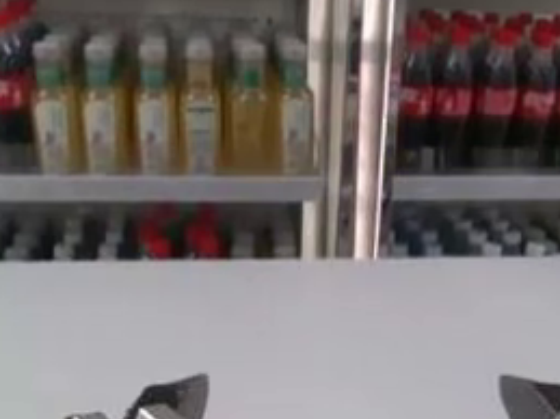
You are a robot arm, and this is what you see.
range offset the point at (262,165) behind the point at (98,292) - 60.3 centimetres.
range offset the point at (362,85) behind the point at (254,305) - 47.0 centimetres.
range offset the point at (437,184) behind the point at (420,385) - 70.8 centimetres.
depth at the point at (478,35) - 118.4 centimetres.
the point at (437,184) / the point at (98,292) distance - 73.1 centimetres.
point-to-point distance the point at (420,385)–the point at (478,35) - 88.3 centimetres.
